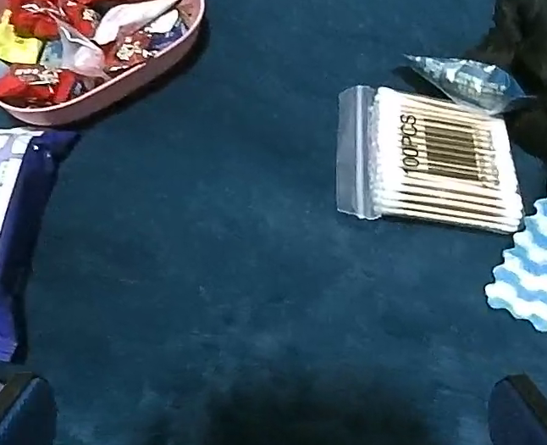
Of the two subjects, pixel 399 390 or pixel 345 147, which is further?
pixel 345 147

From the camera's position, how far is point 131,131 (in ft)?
0.90

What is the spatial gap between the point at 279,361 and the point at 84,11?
0.23 meters

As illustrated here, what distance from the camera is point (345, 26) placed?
1.005 ft

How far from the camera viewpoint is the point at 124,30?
10.83 inches

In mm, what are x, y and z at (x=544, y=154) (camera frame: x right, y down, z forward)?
(152, -39, 265)

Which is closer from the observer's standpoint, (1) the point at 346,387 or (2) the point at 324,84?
(1) the point at 346,387

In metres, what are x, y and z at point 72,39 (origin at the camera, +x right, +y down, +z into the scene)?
(-0.112, -0.102, 0.263)

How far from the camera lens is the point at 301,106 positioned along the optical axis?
28.0 centimetres

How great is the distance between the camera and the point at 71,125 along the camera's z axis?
0.905 feet

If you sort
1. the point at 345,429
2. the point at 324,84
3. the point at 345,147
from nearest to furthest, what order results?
the point at 345,429 < the point at 345,147 < the point at 324,84

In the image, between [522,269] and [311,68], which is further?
[311,68]

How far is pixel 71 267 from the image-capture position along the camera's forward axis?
24.4 cm

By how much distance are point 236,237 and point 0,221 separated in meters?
0.12

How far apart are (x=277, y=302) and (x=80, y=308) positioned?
9.5 centimetres

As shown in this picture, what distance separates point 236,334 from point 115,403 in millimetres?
64

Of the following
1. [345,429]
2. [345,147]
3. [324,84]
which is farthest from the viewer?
[324,84]

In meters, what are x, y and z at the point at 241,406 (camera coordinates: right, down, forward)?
(-0.014, 0.080, 0.217)

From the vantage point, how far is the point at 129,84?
0.877ft

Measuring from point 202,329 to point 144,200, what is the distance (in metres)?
0.07

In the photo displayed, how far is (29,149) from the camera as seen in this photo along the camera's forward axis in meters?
0.24

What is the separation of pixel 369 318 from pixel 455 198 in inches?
2.68

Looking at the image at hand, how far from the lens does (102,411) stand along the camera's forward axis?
0.710ft
